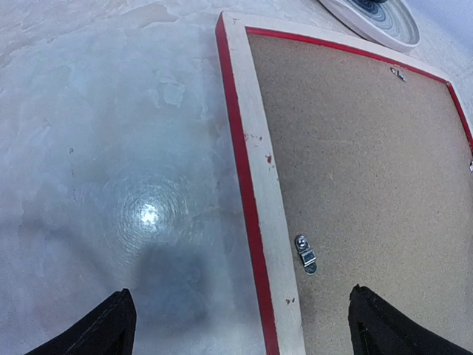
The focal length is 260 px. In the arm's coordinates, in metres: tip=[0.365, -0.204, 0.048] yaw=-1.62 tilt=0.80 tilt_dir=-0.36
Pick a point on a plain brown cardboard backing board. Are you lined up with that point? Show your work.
Plain brown cardboard backing board: at (373, 154)
Where the gripper would land, going straight down: (217, 293)
Error right in the picture ≈ 0.115 m
Error up in the picture ≈ 0.087 m
Picture right, in the arm's axes = (cos(yaw), sin(yaw)) = (cos(-1.62), sin(-1.62)) = (-0.049, -0.999)
Picture up, in the arm's axes = (-sin(yaw), cos(yaw)) = (0.999, -0.049)
Move = error right * picture right + error up * picture up = 0.115 * (-0.049, -0.999) + 0.087 * (0.999, -0.049) = (0.081, -0.119) m
New position = tip + move = (0.365, -0.204) + (0.081, -0.119) = (0.446, -0.323) m
Length of the move = sqrt(0.081^2 + (-0.119)^2) = 0.144 m
Lined up (within 0.02 m)? 0.144 >= 0.02, so no
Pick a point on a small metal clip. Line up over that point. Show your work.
Small metal clip: at (306, 253)
Where the gripper would land, going straight down: (217, 293)
Error right in the picture ≈ 0.048 m
Error up in the picture ≈ 0.020 m
Picture right, in the arm's axes = (cos(yaw), sin(yaw)) = (cos(-1.62), sin(-1.62)) = (-0.049, -0.999)
Picture up, in the arm's axes = (-sin(yaw), cos(yaw)) = (0.999, -0.049)
Move = error right * picture right + error up * picture up = 0.048 * (-0.049, -0.999) + 0.020 * (0.999, -0.049) = (0.018, -0.049) m
New position = tip + move = (0.365, -0.204) + (0.018, -0.049) = (0.383, -0.253) m
Length of the move = sqrt(0.018^2 + (-0.049)^2) = 0.052 m
Lined up before the move (within 0.02 m)? 0.052 >= 0.02, so no
